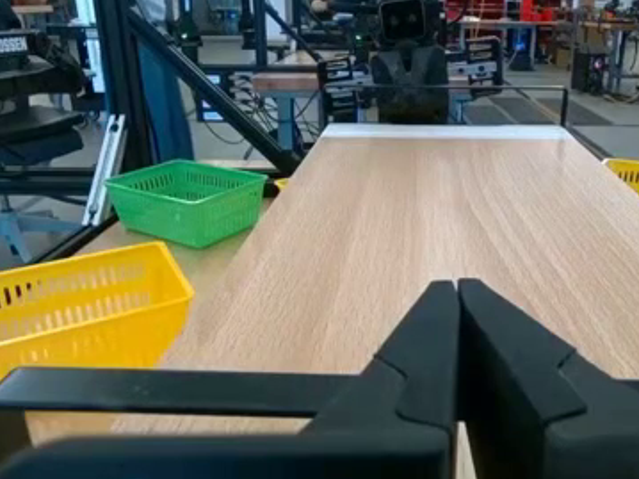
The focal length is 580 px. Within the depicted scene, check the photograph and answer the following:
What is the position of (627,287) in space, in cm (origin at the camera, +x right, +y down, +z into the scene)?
(11.2, 1.8, 19.6)

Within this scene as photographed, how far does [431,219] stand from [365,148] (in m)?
0.149

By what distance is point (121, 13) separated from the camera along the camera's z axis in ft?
2.373

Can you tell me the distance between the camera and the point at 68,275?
0.480 meters

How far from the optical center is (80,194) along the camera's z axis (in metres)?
0.848

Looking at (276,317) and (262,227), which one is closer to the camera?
(276,317)

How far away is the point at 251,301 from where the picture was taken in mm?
204

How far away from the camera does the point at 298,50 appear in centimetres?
264.2

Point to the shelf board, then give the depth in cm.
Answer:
[463,232], 25.3 cm

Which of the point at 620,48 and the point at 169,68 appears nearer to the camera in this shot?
the point at 169,68

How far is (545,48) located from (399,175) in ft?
18.722

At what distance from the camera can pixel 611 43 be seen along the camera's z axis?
5.076 metres

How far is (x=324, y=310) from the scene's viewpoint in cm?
19.5

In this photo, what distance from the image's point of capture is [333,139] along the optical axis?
0.433 metres

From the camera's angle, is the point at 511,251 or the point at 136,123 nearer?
the point at 511,251

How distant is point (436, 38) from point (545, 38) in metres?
5.388

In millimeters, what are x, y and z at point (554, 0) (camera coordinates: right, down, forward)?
(2106, -2146, 4811)

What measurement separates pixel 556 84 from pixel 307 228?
18.835ft
